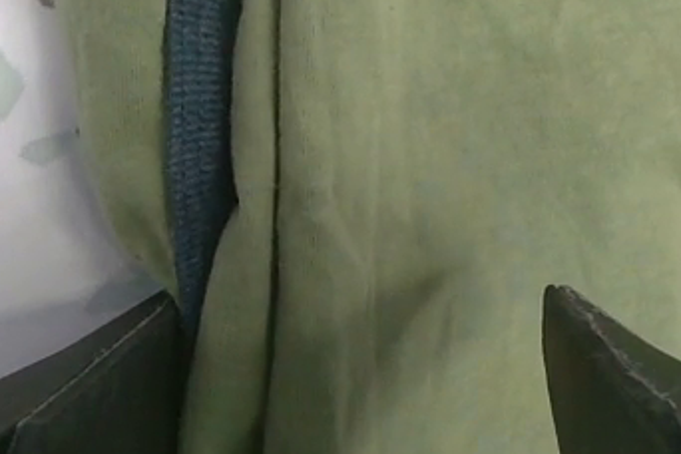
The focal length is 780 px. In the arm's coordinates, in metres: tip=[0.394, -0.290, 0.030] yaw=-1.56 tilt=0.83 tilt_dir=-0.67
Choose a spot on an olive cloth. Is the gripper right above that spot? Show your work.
Olive cloth: pixel (558, 46)
Spot straight below the gripper: (368, 299)
Offset right in the picture ≈ 0.050 m
Offset up in the picture ≈ 0.045 m
Picture right, in the arm's axes = (cos(yaw), sin(yaw)) = (cos(-1.56), sin(-1.56)) = (0.011, -1.000)
Picture up, in the arm's axes = (-sin(yaw), cos(yaw)) = (1.000, 0.011)
Move = offset right * picture right + offset up * picture up = 0.050 * (0.011, -1.000) + 0.045 * (1.000, 0.011) = (0.046, -0.050) m
Goal = tip + move = (0.394, -0.290) + (0.046, -0.050) = (0.440, -0.340) m
Length of the move = sqrt(0.046^2 + (-0.050)^2) = 0.068 m
Lined up (within 0.02 m)? 0.068 >= 0.02, so no
